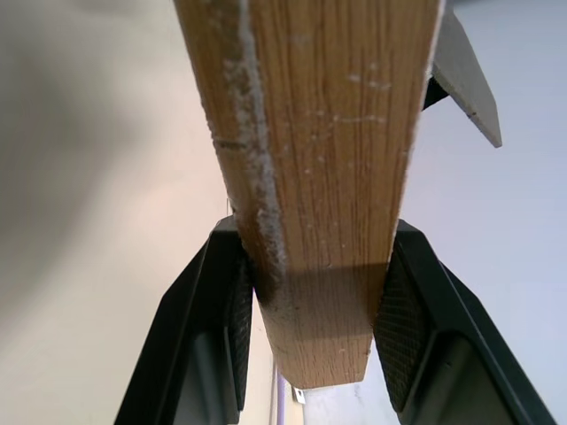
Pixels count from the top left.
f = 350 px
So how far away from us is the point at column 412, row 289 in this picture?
It's 62 millimeters away.

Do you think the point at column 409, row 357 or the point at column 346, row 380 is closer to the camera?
The point at column 409, row 357, I think.

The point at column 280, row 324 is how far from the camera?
It's 85 millimeters away.

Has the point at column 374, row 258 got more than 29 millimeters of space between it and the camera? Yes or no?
yes

